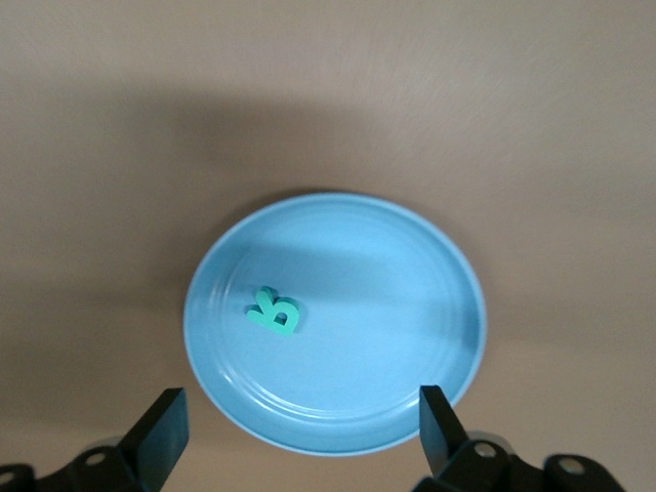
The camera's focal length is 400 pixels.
[request] How far do the fingertips need to slide left or right to match up with the blue plate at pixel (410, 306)?
[reply] Right by 2.6 inches.
[request] How far forward must the end effector still travel before its fingertips draw even with the blue plate?
[reply] Around 4.3 inches.
